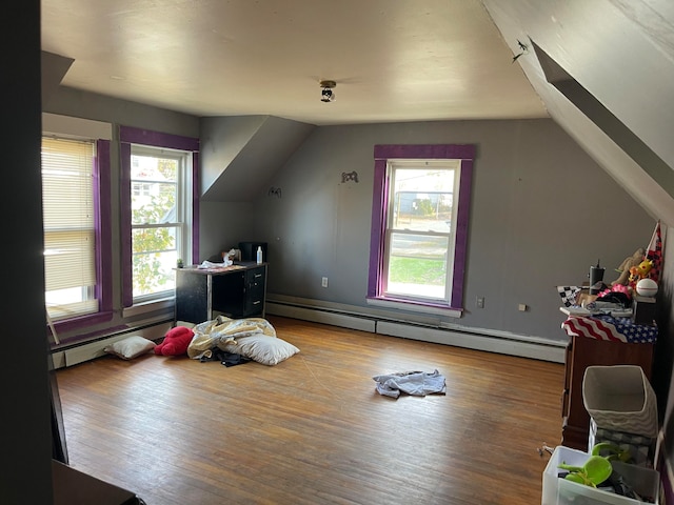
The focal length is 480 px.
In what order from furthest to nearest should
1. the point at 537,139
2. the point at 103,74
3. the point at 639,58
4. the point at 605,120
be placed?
1. the point at 537,139
2. the point at 103,74
3. the point at 605,120
4. the point at 639,58

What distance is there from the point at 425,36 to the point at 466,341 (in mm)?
3450

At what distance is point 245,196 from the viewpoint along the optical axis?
588 centimetres

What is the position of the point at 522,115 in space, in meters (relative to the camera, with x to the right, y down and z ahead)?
(1.71, -1.26, 4.38)

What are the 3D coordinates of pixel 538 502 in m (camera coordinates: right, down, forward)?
(1.03, 1.27, 2.42)

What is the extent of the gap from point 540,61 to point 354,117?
3.00 metres

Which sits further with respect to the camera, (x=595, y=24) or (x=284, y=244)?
(x=284, y=244)

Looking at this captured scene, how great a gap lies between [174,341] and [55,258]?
4.04ft

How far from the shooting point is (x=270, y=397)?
11.7 feet

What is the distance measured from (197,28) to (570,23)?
1720 mm

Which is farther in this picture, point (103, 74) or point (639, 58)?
point (103, 74)

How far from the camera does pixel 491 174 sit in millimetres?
4766

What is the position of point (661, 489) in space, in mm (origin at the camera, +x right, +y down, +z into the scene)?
(1531, 1119, 2240)

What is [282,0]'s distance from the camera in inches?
73.7

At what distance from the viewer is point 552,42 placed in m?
1.45

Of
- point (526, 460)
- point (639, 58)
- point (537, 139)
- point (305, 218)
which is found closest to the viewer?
point (639, 58)

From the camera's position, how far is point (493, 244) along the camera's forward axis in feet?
15.8

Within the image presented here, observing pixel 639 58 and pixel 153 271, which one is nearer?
pixel 639 58

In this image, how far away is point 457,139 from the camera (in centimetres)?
487

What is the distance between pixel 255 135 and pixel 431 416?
10.5 ft

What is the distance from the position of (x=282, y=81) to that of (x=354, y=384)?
2.40 m

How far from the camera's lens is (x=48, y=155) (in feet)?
12.5

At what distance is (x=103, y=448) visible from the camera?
279 centimetres
